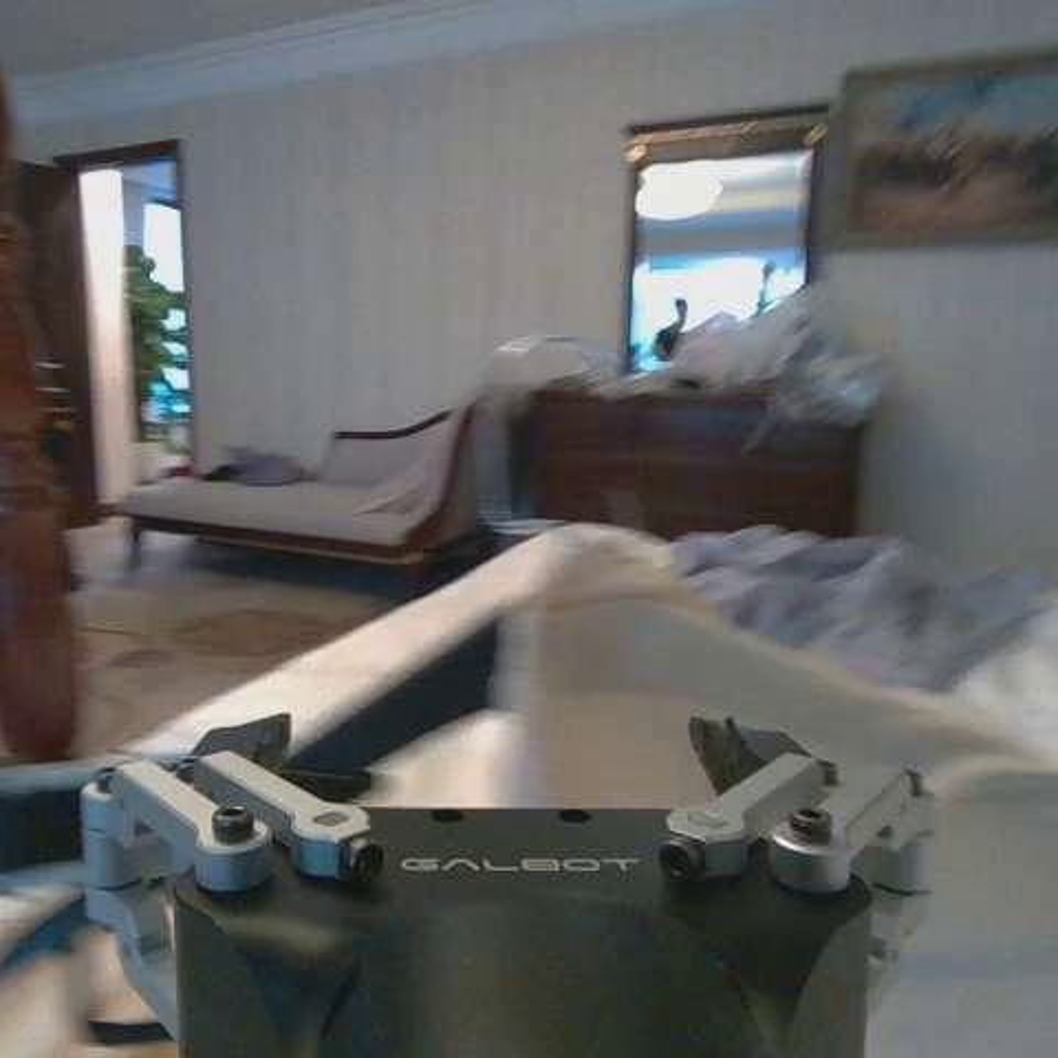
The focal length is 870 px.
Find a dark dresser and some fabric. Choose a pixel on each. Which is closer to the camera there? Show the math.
Dark dresser: at (666, 463), depth ≈ 309.9 cm
Fabric: at (862, 600), depth ≈ 105.8 cm
Depths: 105.8 < 309.9
Closer to the camera: fabric
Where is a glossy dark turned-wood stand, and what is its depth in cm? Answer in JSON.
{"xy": [14, 508], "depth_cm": 85.8}
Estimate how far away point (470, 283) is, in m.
3.844
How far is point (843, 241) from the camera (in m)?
3.169
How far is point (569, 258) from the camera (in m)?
3.627
